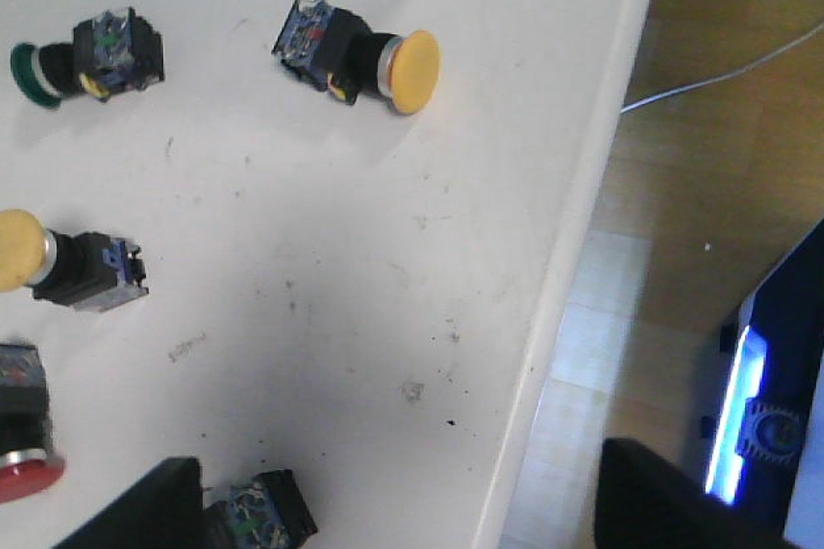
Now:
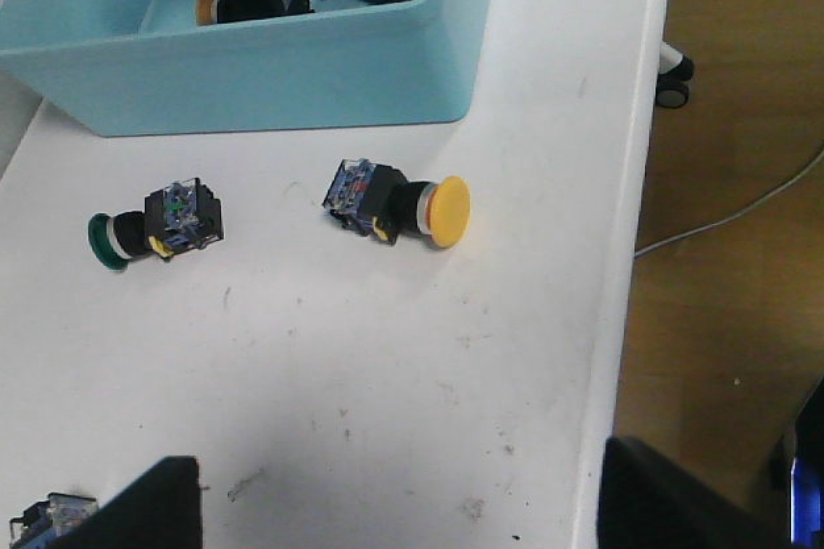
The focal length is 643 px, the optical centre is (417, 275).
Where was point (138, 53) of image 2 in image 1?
out of view
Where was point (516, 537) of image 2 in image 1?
[451, 423]
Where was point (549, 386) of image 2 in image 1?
[503, 277]
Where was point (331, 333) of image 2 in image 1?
[279, 199]
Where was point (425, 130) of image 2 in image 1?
out of view
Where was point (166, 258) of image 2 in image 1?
[101, 99]
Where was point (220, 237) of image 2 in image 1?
[161, 79]
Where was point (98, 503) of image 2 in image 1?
[38, 353]
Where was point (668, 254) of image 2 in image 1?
[662, 111]
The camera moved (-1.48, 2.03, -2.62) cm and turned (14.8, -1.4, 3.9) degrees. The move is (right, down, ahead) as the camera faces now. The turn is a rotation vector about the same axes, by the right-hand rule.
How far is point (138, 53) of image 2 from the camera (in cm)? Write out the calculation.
Match in image 1: out of view, so can't triangulate
Depth by eye ≈ 37.4 cm
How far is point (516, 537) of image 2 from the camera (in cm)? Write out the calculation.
Match in image 1: (451, 423)
Lens distortion: small
With the camera's turn undone = (451, 423) rotated by (-14.8, 1.4, -3.9) degrees = (488, 610)
Disparity in y = 610 - 537 = 73 px
Pixels from centre = 610 - 275 = 335 px
Depth = (focal length * move down - pixels from centre * move ahead) / disparity = (643 * 2.03 - 335 * (-2.62)) / 73 = (1305.29 - (-877.7)) / 73 = 2182.99 / 73 = 29.9 cm
